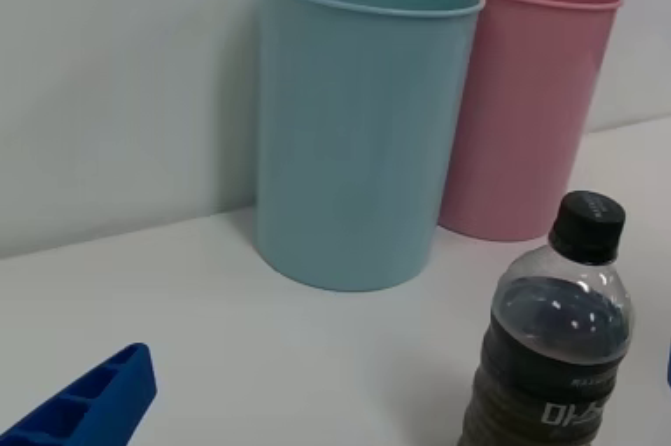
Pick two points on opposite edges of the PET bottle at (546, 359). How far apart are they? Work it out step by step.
Physical size ≈ 6.5 cm
Opposite edges: (483, 344), (616, 376)
Size in pixels = √((616 - 483)² + (376 - 344)²) = 137 px
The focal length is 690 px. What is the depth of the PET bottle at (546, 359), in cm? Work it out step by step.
Depth = focal length × physical size / size in pixels = 690 × 6.5 / 137 = 32.7 cm
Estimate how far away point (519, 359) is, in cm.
32.3
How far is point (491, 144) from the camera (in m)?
0.586
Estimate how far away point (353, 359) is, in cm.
46.8
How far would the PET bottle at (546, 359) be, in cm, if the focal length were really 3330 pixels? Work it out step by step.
Depth = focal length × physical size / size in pixels = 3330 × 6.5 / 137 = 158.0 cm
